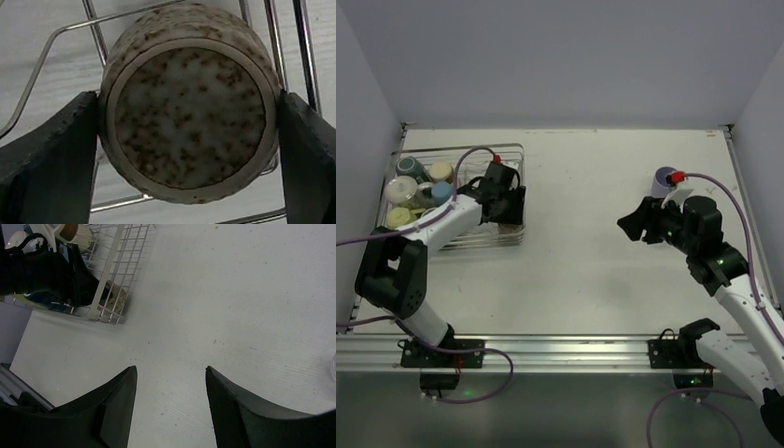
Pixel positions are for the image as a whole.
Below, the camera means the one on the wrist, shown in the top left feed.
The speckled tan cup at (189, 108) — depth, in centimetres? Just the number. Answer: 13.3
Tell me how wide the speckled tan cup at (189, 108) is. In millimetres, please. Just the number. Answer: 55
